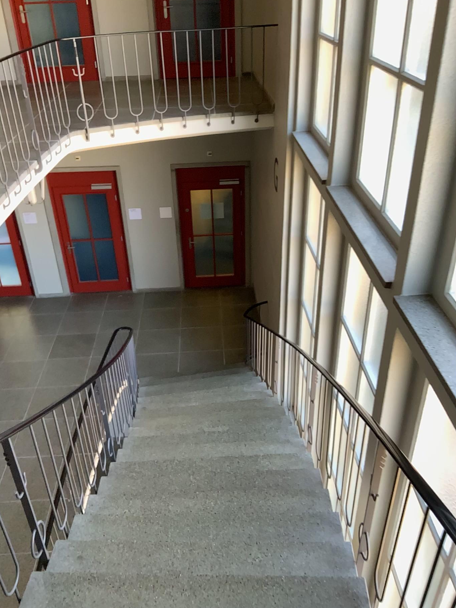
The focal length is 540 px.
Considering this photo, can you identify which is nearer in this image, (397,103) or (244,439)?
(397,103)

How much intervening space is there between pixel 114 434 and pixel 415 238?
3.16 metres

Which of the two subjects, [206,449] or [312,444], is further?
[206,449]

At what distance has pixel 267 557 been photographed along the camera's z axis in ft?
9.40

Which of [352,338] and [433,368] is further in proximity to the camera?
[352,338]

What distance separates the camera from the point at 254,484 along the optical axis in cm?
380

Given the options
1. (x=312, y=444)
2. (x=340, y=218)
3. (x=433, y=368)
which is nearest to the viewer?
(x=433, y=368)

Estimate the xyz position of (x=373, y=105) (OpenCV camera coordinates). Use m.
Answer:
(0.98, -1.35, 3.62)

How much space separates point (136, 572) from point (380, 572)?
1187 mm

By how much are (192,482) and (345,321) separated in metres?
1.70

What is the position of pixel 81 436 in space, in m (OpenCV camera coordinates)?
(-0.96, 0.87, 3.52)

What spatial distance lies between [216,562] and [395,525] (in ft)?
3.49

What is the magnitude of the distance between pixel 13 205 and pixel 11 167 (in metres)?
0.31

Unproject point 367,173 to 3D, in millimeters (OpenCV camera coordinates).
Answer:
(971, -908, 3712)

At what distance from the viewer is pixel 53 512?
117 inches

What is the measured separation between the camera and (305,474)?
398 centimetres

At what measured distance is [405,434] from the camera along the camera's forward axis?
118 inches

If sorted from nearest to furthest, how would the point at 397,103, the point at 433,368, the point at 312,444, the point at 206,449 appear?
the point at 433,368 → the point at 397,103 → the point at 312,444 → the point at 206,449

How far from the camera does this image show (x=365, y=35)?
12.0ft

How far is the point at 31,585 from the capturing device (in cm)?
254

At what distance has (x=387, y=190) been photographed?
3.33 m

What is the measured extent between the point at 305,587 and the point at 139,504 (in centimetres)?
133

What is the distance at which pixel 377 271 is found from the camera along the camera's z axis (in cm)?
305
